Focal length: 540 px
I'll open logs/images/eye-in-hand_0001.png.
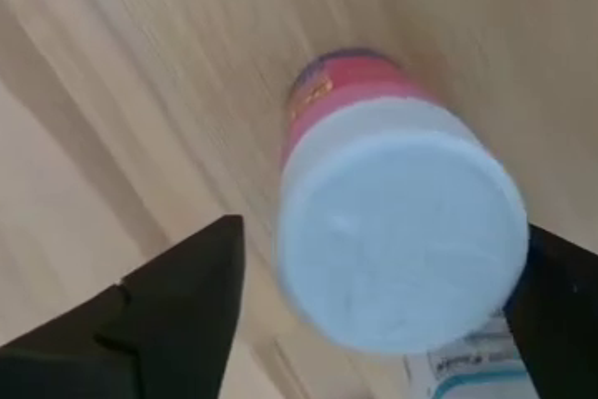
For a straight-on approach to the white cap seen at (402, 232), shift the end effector 0.1 cm to the right and 1.7 cm up.
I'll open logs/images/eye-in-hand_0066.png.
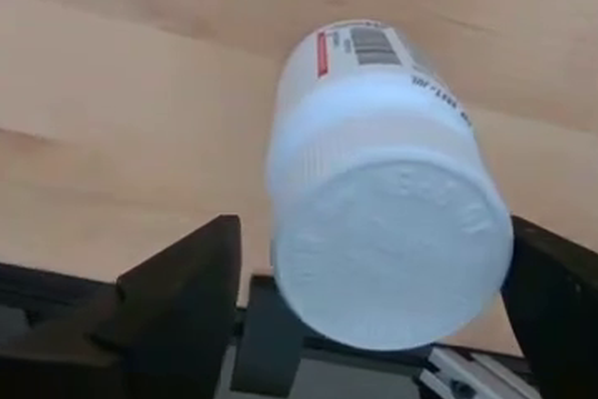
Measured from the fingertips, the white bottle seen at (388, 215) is 2.2 cm away.
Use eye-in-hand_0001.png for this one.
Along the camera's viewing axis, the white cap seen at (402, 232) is 7.8 cm out.
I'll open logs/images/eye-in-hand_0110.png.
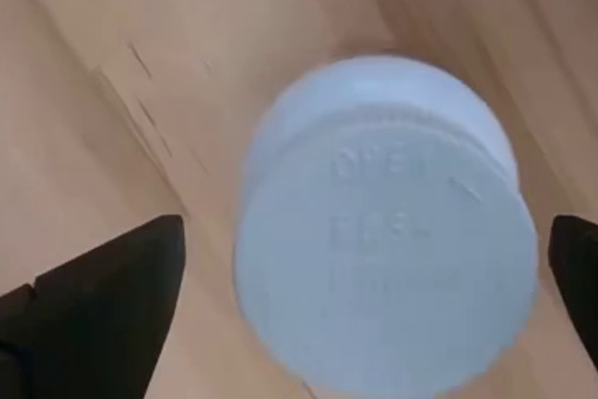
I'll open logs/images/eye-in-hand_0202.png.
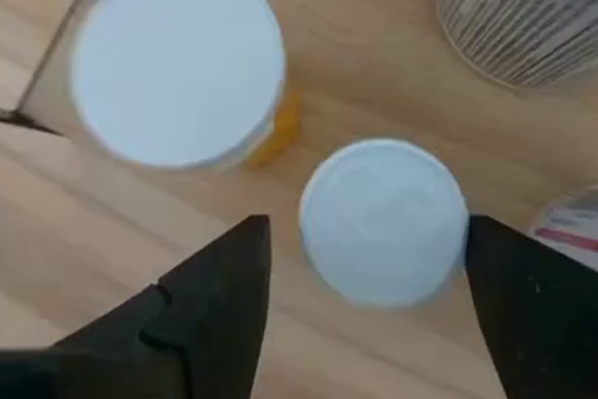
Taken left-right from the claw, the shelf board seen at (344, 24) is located 0.4 cm to the left.
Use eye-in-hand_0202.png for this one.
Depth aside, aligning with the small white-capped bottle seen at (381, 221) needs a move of 0.0 cm to the right and 0.5 cm up.
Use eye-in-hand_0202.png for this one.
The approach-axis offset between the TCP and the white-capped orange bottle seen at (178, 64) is 1.2 cm.
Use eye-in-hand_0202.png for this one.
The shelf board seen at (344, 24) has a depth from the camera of 18.0 cm.
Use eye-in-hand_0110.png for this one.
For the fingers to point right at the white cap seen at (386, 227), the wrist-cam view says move up.
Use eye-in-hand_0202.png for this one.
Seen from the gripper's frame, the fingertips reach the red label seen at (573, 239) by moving 5.0 cm to the right, 1.2 cm down and 1.8 cm forward.
